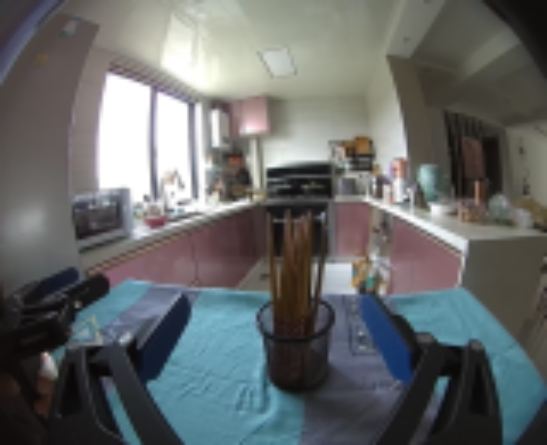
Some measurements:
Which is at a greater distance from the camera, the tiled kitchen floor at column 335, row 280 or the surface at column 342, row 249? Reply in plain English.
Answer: Of the tiled kitchen floor at column 335, row 280 and the surface at column 342, row 249, the more remote from the camera is the surface at column 342, row 249.
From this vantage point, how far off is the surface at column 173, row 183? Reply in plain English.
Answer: The camera's distance to the surface at column 173, row 183 comes out to 1.50 metres.
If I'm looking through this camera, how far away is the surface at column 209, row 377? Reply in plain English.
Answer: The z-distance from the camera to the surface at column 209, row 377 is 0.24 metres.
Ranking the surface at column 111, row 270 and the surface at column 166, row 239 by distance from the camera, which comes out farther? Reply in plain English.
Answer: When the surface at column 111, row 270 and the surface at column 166, row 239 are compared by camera distance, the farther is the surface at column 166, row 239.
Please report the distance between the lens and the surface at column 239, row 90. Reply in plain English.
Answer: The surface at column 239, row 90 appears at a camera distance of 2.20 metres.
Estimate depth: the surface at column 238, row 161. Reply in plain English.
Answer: The depth of the surface at column 238, row 161 is 2.84 metres.
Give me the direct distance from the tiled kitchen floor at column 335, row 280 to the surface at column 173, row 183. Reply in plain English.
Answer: The estimated distance from the surface at column 173, row 183 to the tiled kitchen floor at column 335, row 280 is 1.75 metres.
